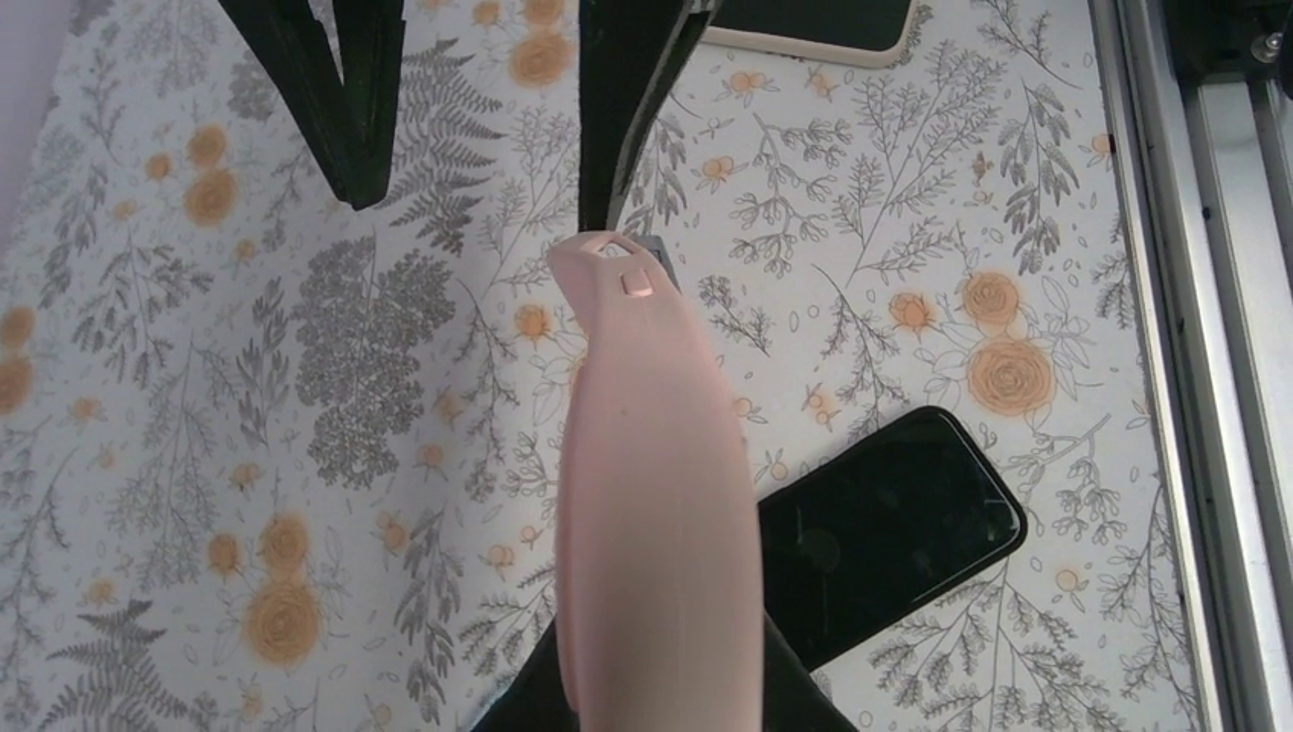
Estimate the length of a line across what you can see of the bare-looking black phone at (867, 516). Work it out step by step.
Actual span ≈ 7.5 cm
Opposite edges: (833, 459), (921, 605)
Span in pixels = sqrt((921 - 833)^2 + (605 - 459)^2) = 170 px
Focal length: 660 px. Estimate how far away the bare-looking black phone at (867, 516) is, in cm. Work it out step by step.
Distance = focal length * actual span / span in pixels = 660 * 7.5 / 170 = 29.1 cm
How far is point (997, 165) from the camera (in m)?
0.347
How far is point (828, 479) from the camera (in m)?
0.316
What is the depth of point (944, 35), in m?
0.370
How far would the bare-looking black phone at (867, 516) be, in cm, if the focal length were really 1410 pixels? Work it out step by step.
Distance = focal length * actual span / span in pixels = 1410 * 7.5 / 170 = 62.2 cm
